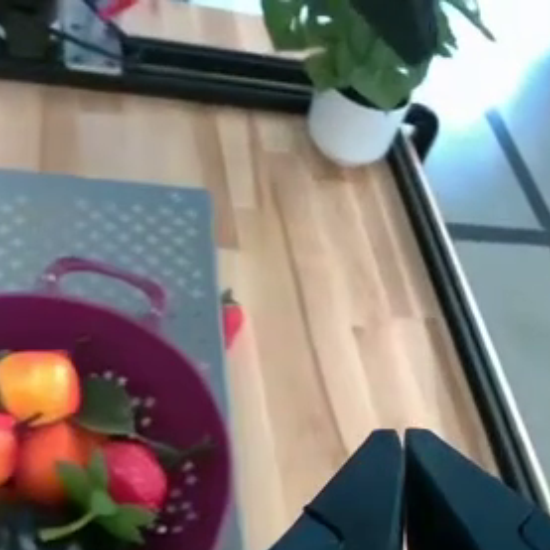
Q: Suppose a robot drags the red strawberry near (139, 477) a little to the left. Relative to the image, is that away from the centre or toward the centre?
A: Away from the centre.
Q: To look directly at the red strawberry near (139, 477), should a person facing the camera head-on turn right or left?
A: Right.
